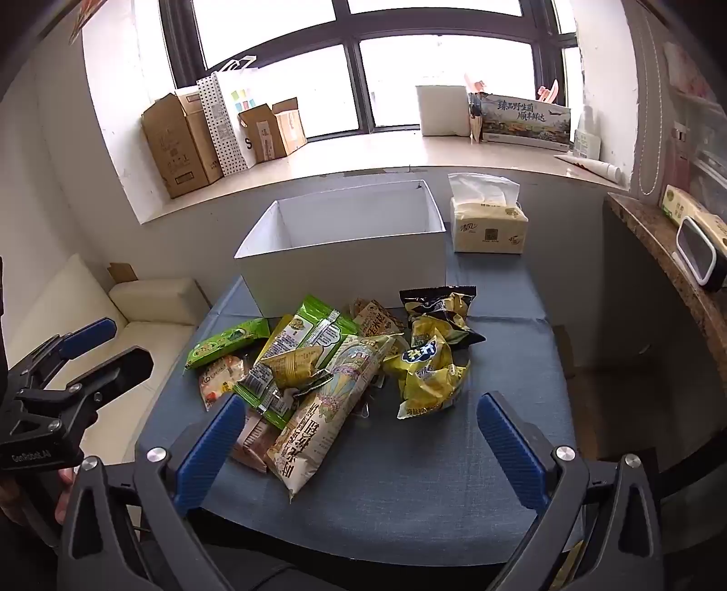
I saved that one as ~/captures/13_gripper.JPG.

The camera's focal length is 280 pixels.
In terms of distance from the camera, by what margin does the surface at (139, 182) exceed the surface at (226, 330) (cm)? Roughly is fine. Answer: Approx. 27 cm
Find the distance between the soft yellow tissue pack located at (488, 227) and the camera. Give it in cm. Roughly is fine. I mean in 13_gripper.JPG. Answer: Approx. 43 cm
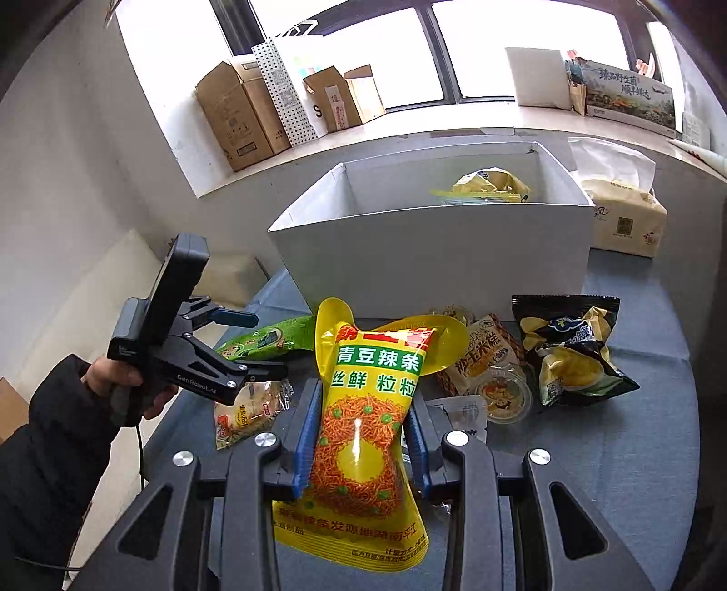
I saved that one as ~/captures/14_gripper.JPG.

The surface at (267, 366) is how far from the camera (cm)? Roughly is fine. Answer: Approx. 24 cm
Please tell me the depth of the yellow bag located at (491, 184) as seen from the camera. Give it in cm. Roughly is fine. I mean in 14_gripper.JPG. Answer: Approx. 24 cm
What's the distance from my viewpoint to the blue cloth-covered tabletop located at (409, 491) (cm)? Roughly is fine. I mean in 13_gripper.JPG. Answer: Approx. 23 cm
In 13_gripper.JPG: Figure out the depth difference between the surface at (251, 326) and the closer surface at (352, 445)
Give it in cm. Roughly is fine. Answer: Approx. 13 cm
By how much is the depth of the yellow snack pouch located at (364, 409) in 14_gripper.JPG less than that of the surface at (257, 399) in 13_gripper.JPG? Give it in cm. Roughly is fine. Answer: 20 cm
